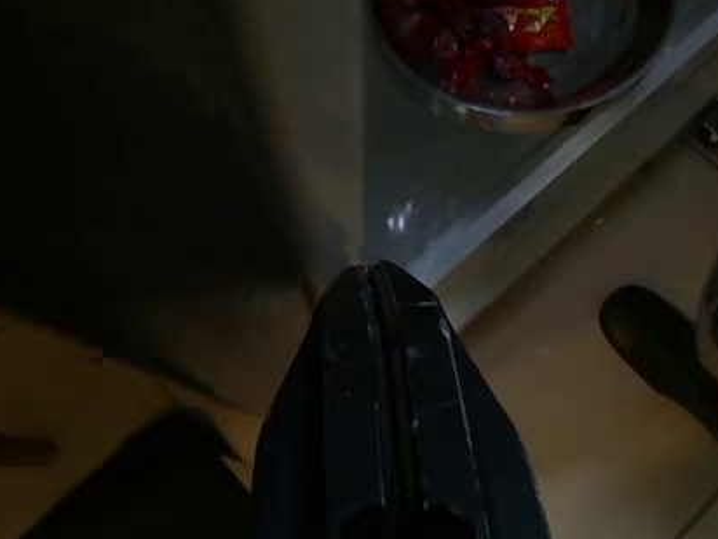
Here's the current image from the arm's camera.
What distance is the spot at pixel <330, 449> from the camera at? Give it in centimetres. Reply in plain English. The depth of the spot at pixel <330, 449> is 7.2 cm.
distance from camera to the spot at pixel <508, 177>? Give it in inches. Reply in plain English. Along the camera's viewing axis, the spot at pixel <508, 177> is 15.7 in out.
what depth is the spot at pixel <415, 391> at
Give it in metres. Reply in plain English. The camera is separated from the spot at pixel <415, 391> by 0.077 m.
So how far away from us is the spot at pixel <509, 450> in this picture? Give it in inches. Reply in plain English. The estimated depth of the spot at pixel <509, 450> from the camera is 2.9 in.
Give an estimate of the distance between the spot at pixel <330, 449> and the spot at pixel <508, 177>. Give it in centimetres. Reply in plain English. The Euclidean distance from the spot at pixel <330, 449> to the spot at pixel <508, 177> measures 34.5 cm.
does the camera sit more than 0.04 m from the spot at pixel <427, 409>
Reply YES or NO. YES
